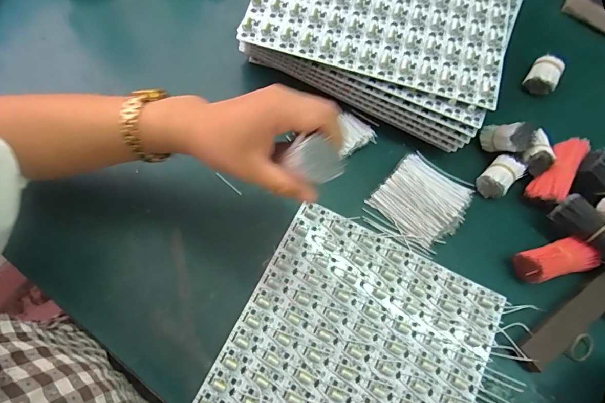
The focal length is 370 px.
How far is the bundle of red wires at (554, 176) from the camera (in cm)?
43.3
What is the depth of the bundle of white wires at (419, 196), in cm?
41.9
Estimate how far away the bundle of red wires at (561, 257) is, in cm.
40.0
